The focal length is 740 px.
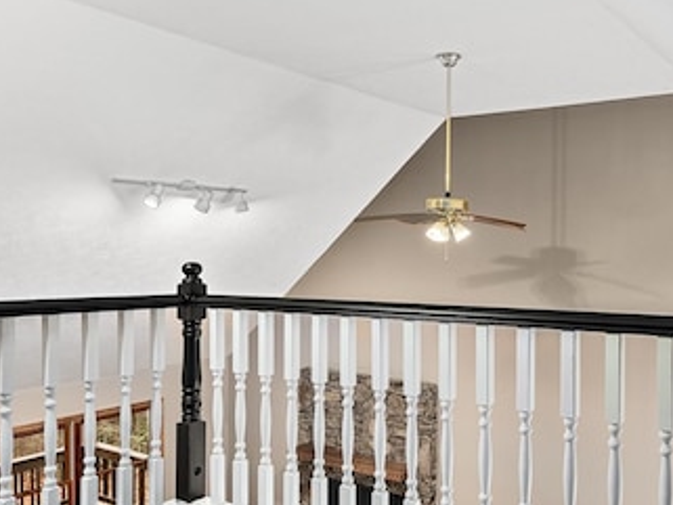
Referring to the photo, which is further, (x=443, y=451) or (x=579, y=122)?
(x=579, y=122)

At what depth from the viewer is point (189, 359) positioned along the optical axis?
3.30 meters

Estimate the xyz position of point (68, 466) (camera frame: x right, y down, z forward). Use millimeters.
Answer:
(-2587, 2112, 7711)

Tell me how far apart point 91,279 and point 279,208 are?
1.42 metres

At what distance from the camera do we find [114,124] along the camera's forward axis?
13.8 ft

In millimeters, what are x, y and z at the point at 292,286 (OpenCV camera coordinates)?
(-400, 335, 7422)

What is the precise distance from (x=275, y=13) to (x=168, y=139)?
1.29m

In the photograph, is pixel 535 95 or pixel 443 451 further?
pixel 535 95

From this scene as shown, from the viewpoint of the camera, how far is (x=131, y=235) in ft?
16.7

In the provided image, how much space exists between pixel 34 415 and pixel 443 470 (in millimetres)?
5796

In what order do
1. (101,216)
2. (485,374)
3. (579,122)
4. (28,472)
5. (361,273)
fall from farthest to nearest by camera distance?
(28,472) → (361,273) → (579,122) → (101,216) → (485,374)

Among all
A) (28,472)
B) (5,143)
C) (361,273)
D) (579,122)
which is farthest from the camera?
(28,472)

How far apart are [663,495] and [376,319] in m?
1.10

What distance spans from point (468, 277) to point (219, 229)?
2172mm

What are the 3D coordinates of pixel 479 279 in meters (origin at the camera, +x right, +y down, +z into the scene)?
(1.25, 0.24, 6.35)

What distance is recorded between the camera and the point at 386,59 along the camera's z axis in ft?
13.8

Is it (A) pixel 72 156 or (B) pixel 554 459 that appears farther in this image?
(B) pixel 554 459

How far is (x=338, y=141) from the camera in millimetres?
5489

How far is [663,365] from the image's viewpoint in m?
1.88

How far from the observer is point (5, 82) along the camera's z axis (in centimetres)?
364

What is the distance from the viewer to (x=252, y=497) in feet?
16.0

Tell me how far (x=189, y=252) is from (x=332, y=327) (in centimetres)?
257

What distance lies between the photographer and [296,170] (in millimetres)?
5511
